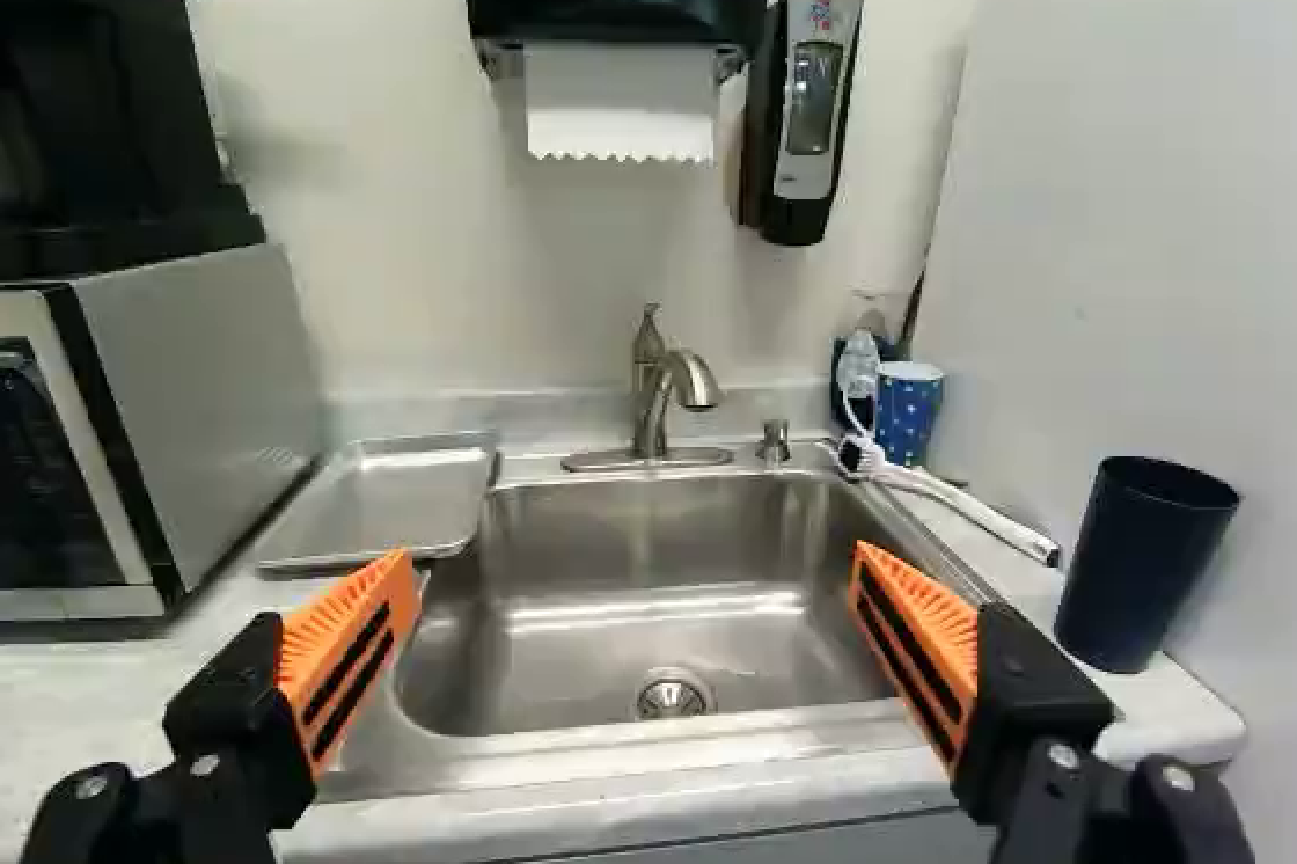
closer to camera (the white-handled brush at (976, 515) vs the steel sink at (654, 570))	white-handled brush
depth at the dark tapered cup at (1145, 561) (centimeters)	41.6
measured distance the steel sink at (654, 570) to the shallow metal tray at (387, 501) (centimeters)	38.8
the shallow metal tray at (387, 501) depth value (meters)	0.725
